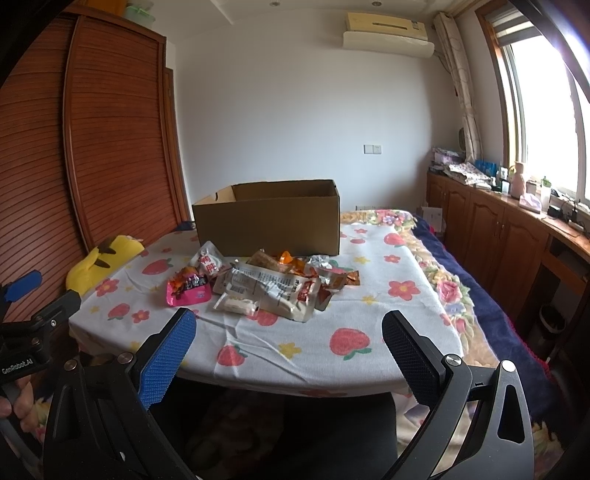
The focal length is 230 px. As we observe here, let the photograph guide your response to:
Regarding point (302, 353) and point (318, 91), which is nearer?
point (302, 353)

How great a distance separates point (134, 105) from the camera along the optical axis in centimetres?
81.6

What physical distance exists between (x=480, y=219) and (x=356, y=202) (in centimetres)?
123.4

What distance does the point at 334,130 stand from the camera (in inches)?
74.67

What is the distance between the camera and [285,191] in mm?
643

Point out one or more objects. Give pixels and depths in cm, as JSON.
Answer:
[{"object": "large silver pouch", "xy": [271, 290], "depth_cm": 32.6}]

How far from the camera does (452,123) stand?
5.335ft

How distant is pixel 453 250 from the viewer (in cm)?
152.8

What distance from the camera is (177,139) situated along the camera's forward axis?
203.6cm

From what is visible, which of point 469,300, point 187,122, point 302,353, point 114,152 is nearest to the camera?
point 302,353

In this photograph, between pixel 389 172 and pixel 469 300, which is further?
pixel 389 172

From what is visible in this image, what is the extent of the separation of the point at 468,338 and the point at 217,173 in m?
2.381

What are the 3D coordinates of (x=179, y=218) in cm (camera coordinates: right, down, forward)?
(-70.8, -16.8, 134.0)

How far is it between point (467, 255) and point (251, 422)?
1731mm

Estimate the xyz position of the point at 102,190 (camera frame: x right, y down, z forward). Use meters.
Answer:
(-0.804, -0.233, 0.714)

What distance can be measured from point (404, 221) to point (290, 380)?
1.300m

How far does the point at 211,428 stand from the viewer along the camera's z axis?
1.131 feet

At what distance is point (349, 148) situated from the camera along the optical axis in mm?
1948
